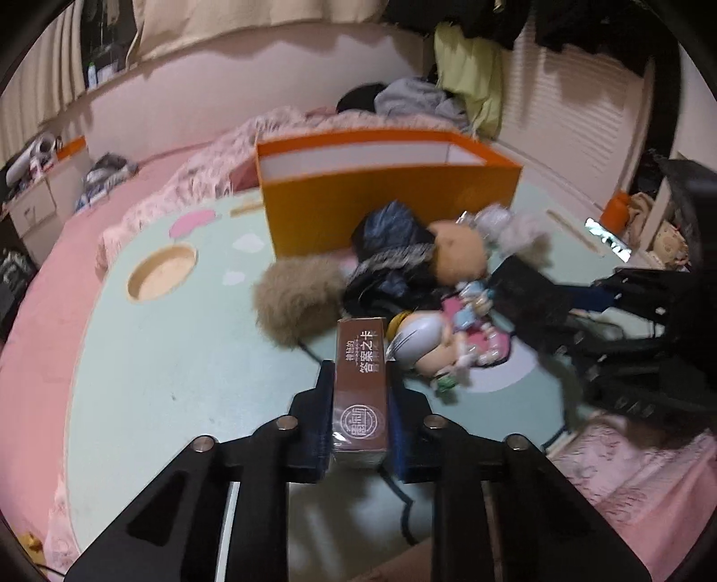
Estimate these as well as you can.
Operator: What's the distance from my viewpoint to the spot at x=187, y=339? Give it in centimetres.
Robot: ~15.2 centimetres
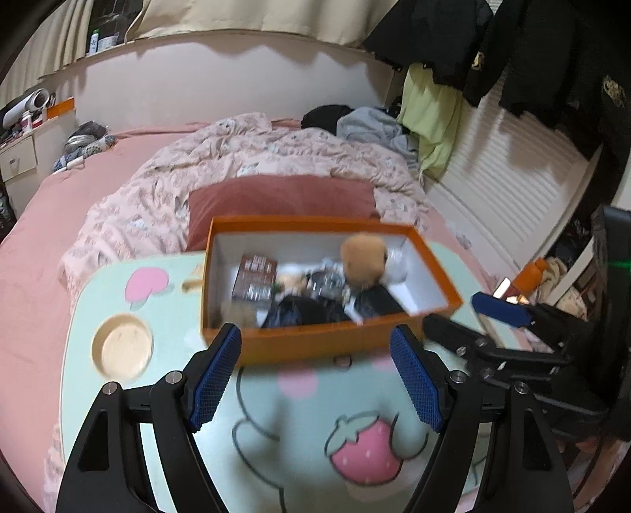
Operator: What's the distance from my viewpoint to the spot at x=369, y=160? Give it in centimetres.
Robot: ~99.0 centimetres
